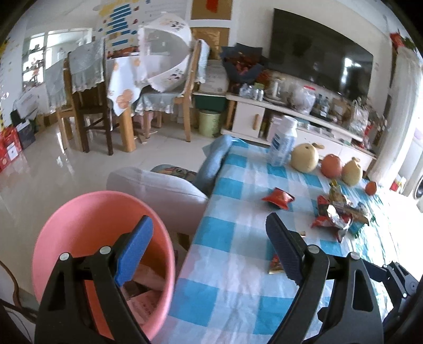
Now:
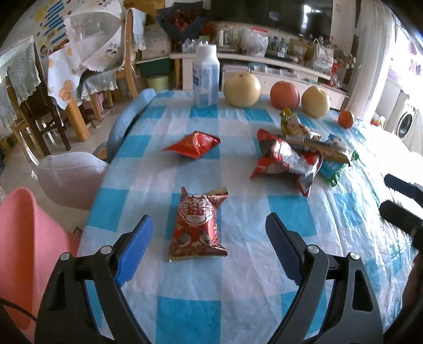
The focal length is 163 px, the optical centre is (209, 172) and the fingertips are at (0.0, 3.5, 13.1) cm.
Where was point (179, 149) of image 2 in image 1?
[274, 201]
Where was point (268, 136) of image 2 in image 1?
[325, 201]
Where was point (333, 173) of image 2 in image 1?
[357, 230]
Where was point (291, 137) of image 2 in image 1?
[336, 202]
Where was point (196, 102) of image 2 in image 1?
[271, 161]
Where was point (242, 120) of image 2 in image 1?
[303, 183]
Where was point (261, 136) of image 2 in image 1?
[320, 201]
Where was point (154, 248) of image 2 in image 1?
[258, 264]
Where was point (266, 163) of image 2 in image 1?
[322, 219]
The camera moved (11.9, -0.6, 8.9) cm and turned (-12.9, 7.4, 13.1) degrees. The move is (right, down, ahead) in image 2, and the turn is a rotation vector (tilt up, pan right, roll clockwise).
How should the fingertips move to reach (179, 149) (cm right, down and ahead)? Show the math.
Same point in image 1: (274, 201)
Lens distortion: too large to triangulate
Depth ≈ 19.2 cm
Right of the camera ≈ -3.5 cm
Down from the camera ≈ -2.9 cm
Offset = (right, down, depth) − fingertips = (-3.5, -2.9, 19.2) − (0.0, 3.5, 13.1) = (-3.5, -6.4, 6.1) cm
Between the fingers? no
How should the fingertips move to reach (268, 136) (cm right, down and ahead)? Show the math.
Same point in image 1: (325, 201)
Lens distortion: too large to triangulate
Depth ≈ 20.2 cm
Right of the camera ≈ 7.9 cm
Down from the camera ≈ -4.9 cm
Offset = (right, down, depth) − fingertips = (7.9, -4.9, 20.2) − (0.0, 3.5, 13.1) = (7.9, -8.4, 7.1) cm
Between the fingers? no
